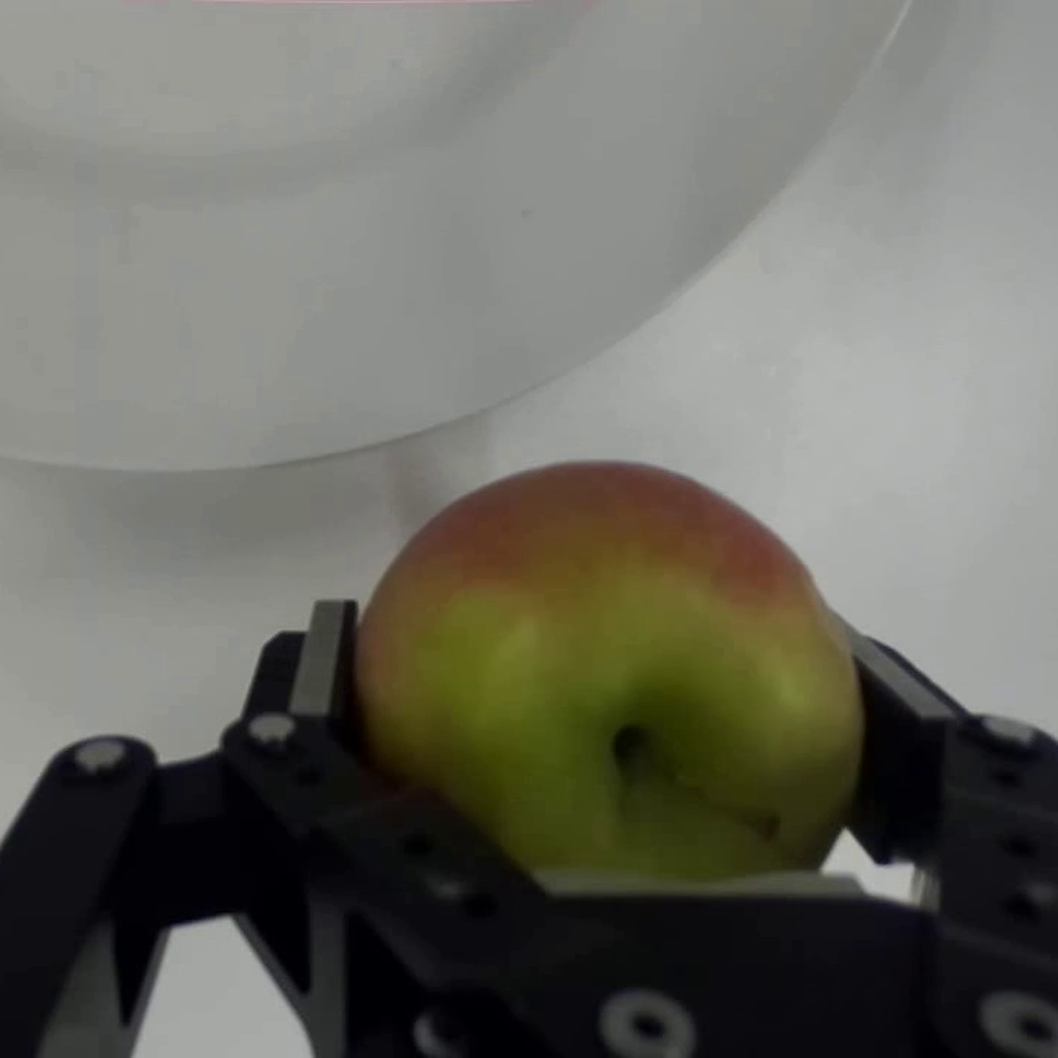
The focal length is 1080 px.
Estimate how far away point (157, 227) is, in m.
0.178
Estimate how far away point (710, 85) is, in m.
0.192
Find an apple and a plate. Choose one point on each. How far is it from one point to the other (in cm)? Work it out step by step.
Apple: pixel (606, 673), depth: about 12.5 cm
Plate: pixel (96, 232), depth: about 17.6 cm
Offset in the image plane: about 9.8 cm
Depth offset = 17.6 - 12.5 = 5.1 cm
Straight-line distance = sqrt(offset in the image plane^2 + depth offset^2) = sqrt(9.8^2 + 5.1^2) = 11.0 cm
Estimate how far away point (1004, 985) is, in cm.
7.9
